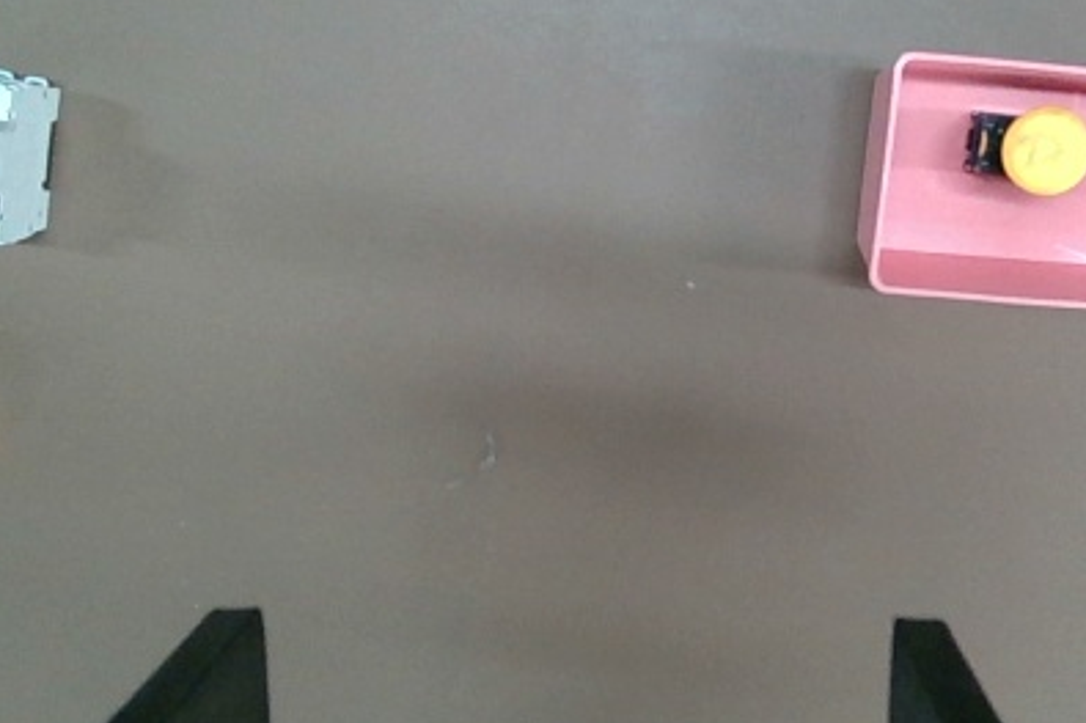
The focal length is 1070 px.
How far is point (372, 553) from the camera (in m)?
0.58
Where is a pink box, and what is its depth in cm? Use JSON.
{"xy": [947, 232], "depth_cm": 55.3}
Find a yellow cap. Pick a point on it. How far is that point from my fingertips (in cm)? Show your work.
Where the fingertips would meet: at (588, 644), depth ≈ 16.4 cm
Yellow cap: at (1046, 155), depth ≈ 46.5 cm
Forward = object depth - fingertip depth = 46.5 - 16.4 = 30.1 cm
Right of the fingertips ≈ 18.0 cm
Down from the fingertips ≈ -10.4 cm
Distance = sqrt(forward^2 + right^2 + down^2) = sqrt(30.1^2 + 18.0^2 + (-10.4)^2) = 36.6 cm
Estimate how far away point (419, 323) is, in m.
0.56
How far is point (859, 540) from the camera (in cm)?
58.6
